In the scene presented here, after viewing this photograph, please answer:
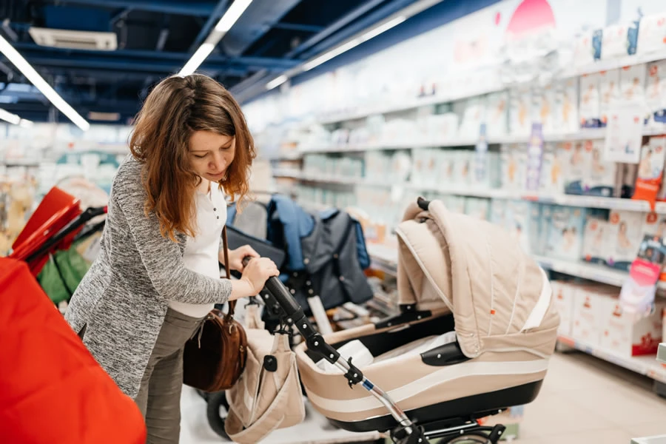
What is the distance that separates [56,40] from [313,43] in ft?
13.8

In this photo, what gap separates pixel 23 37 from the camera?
11750 millimetres

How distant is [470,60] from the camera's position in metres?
5.74

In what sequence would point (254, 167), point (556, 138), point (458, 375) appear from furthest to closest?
point (254, 167)
point (556, 138)
point (458, 375)

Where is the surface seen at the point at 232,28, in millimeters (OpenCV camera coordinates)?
(-1647, -3178, 9477)

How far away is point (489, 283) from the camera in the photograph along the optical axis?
209 centimetres

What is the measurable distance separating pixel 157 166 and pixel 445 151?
14.5ft

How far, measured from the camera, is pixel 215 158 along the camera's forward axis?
1548 mm

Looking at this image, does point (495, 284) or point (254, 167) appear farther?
point (254, 167)

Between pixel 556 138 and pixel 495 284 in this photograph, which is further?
pixel 556 138

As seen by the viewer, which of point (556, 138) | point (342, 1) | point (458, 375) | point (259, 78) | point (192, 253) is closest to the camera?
point (192, 253)

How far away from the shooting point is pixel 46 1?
951cm

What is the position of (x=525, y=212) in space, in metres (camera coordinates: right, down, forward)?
(1.49, -0.08, 4.49)

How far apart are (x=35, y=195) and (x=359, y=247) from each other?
4.05m

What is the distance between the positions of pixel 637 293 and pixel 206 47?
22.4 feet

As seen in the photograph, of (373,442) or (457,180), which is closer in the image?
(373,442)

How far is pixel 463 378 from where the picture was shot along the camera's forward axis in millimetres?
2088

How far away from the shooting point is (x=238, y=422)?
209 centimetres

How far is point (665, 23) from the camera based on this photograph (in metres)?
3.34

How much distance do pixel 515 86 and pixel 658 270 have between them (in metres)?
1.83

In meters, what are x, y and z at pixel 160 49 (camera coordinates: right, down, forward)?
(-3.71, -3.71, 12.38)

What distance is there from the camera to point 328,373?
6.64ft

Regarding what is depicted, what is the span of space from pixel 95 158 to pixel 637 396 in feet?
19.7
